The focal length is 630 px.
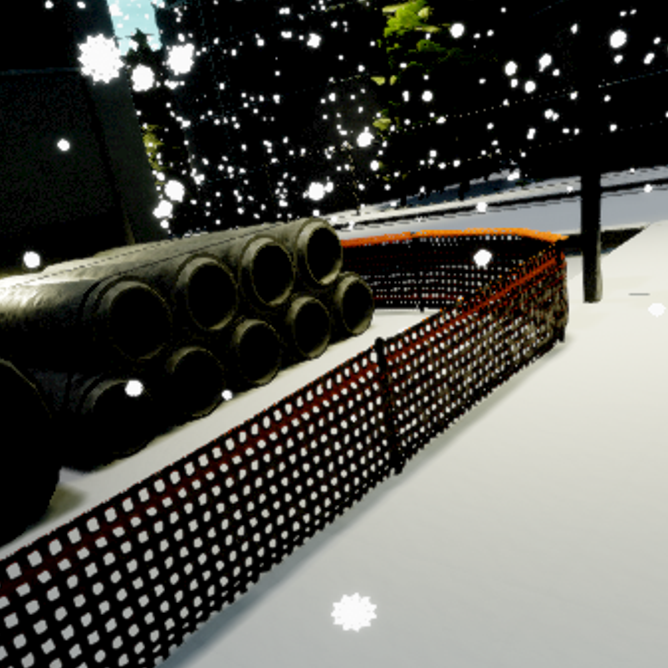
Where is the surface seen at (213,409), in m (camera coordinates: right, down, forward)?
(-1.52, 0.96, 7.69)

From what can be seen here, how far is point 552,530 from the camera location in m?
3.94

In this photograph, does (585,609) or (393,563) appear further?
(393,563)

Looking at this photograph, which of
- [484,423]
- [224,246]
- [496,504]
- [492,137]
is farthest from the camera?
[492,137]

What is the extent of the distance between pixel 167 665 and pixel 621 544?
2.69 metres

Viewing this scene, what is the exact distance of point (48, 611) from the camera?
267cm

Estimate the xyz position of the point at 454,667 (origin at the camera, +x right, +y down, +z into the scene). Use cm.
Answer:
(58, 162, 292)

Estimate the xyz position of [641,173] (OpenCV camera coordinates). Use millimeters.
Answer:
(10221, -5126, 23834)

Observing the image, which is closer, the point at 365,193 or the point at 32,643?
the point at 32,643

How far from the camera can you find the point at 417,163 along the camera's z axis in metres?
30.3

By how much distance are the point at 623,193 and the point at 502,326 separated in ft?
52.8

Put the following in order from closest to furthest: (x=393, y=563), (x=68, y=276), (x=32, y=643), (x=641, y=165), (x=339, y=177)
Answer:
(x=32, y=643), (x=393, y=563), (x=68, y=276), (x=641, y=165), (x=339, y=177)

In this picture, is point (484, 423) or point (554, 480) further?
point (484, 423)

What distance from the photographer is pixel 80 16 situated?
12.7m

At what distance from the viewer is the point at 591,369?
647 centimetres

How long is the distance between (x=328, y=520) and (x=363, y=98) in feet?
108

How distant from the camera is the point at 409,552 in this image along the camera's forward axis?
3918 mm

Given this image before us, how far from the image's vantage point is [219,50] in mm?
35269

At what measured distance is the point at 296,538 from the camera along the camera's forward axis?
4276 millimetres

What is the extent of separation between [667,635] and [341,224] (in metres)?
25.0

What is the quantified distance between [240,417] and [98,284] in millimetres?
2167

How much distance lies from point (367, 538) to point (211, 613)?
116cm

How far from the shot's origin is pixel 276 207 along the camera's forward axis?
3637 centimetres
